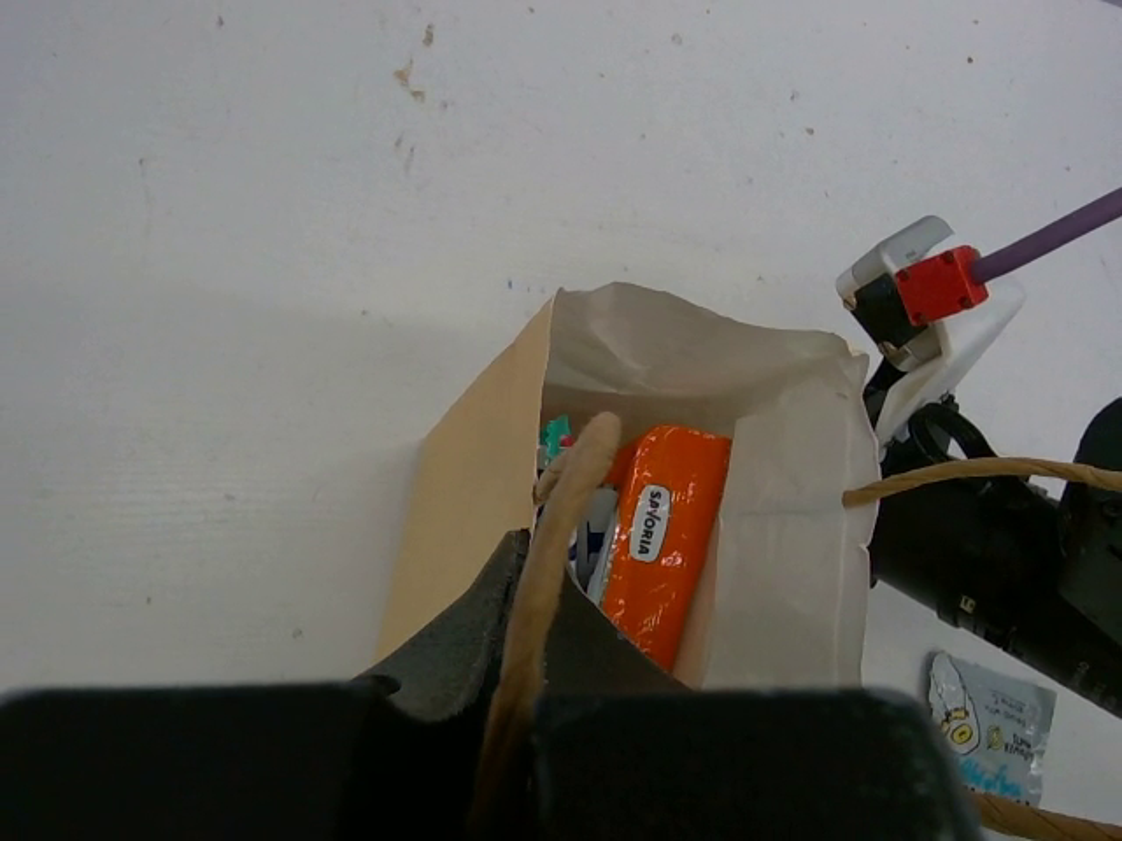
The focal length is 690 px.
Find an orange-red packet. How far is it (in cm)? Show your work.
Location: (665, 544)
Edge pixels: (615, 534), (707, 556)
Apparent size = sqrt((707 - 615)^2 + (556 - 534)^2) = 95 px
Real size ≈ 2.8 cm
Depth = focal length * real size / apparent size = 690 * 2.8 / 95 = 20.3 cm
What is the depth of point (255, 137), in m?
0.342
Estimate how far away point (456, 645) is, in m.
0.096
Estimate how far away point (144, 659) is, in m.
0.279
